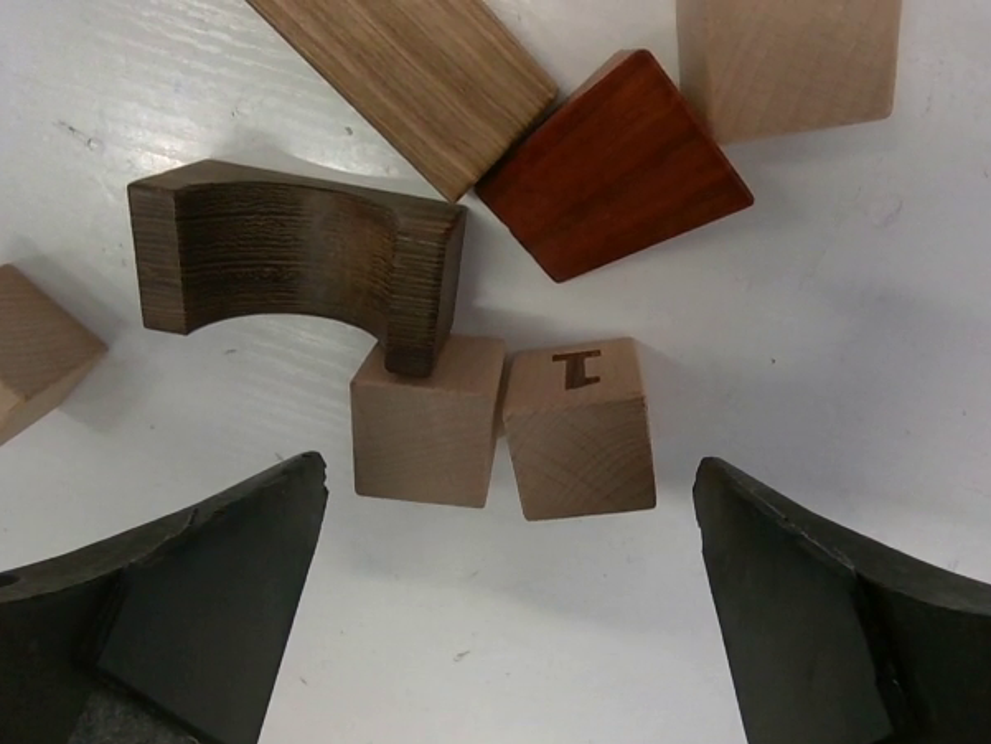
Which way would a fan aimed from the reddish-brown block located at (622, 172) at the dark brown block located at (233, 240) push the air, right or left as seen by the camera?
=> left
Taking leftward in the camera view as positive, is the sideways position of the dark brown block located at (233, 240) minus that of the gripper negative or positive?
=> positive
If a horizontal line sweeps up the photo from its bottom edge, which would it touch first, the tan block located at (574, 404) or the reddish-brown block located at (622, 172)?
=> the tan block
